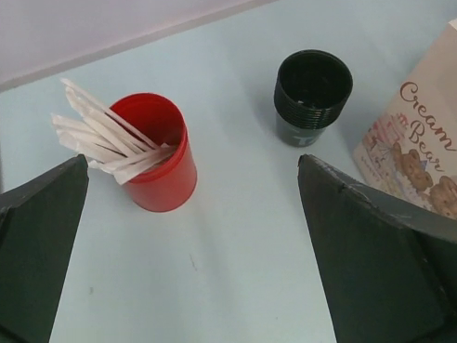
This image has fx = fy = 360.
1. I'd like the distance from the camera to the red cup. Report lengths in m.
~0.435 m
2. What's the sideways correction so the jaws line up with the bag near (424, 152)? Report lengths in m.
right by 0.237 m
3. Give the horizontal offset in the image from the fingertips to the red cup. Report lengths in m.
left by 0.038 m
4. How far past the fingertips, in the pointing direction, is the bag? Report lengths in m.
~0.128 m
